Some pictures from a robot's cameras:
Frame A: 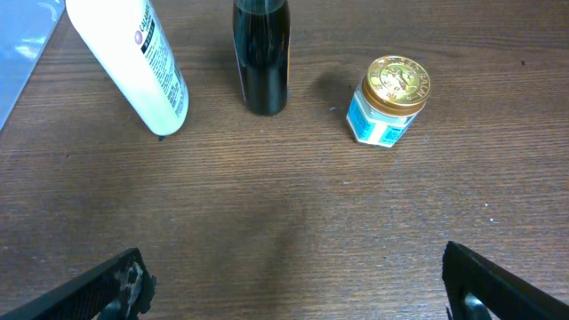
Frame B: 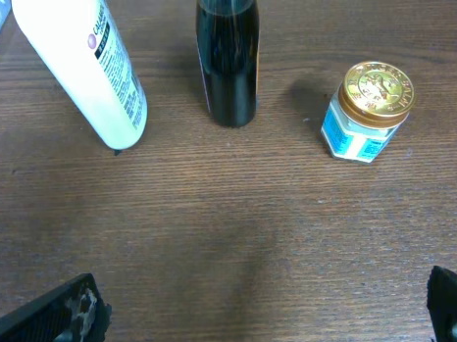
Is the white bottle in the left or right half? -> left
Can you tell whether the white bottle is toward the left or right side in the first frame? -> left
